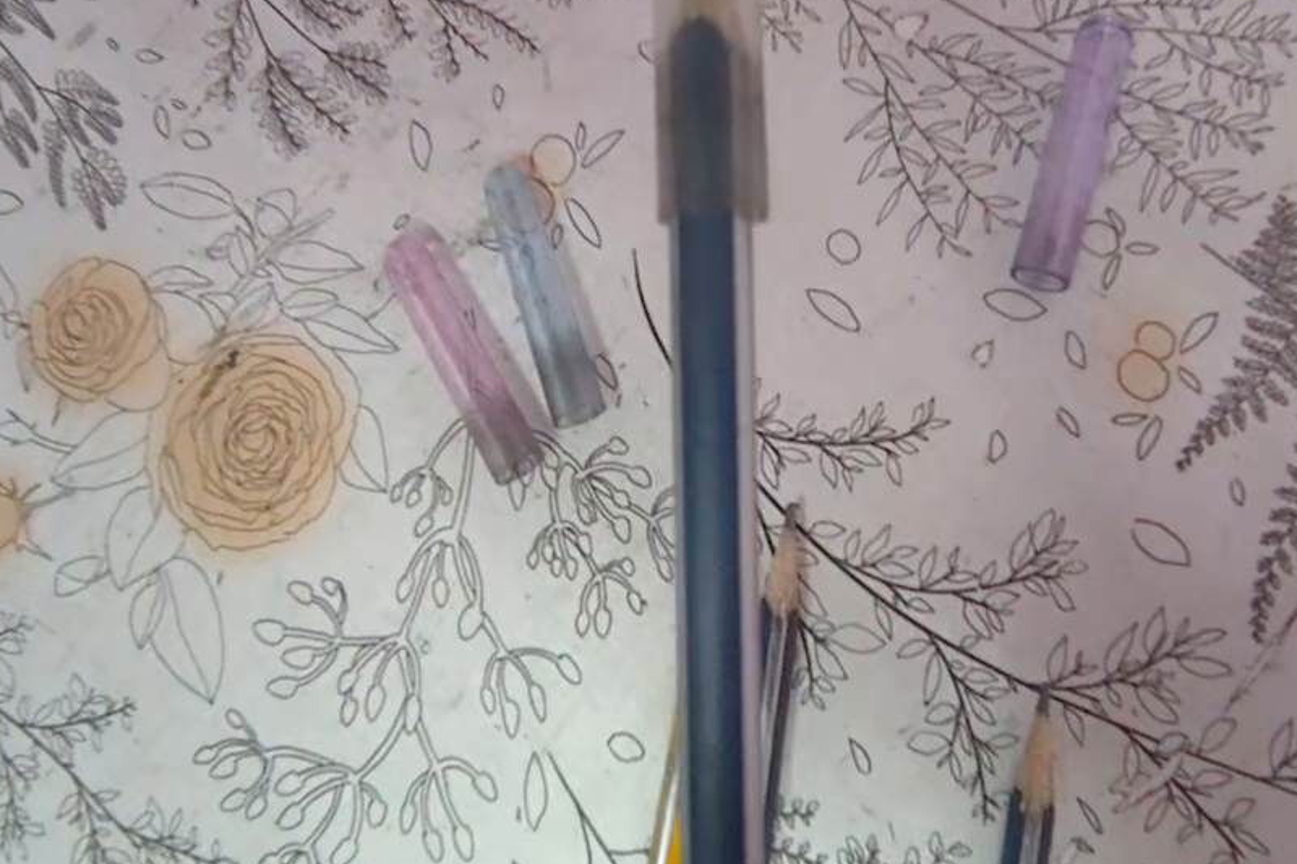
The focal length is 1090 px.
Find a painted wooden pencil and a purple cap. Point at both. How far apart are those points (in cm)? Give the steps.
Painted wooden pencil: at (1025, 845), depth ≈ 17.1 cm
Purple cap: at (1101, 47), depth ≈ 19.2 cm
Difference across the image ≈ 12.4 cm
Depth difference = 19.2 − 17.1 = 2.1 cm
Distance = √(difference across the image² + depth difference²) = √(12.4² + 2.1²) = 12.6 cm
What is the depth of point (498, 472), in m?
0.197
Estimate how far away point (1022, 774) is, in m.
0.175
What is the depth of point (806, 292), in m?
0.199
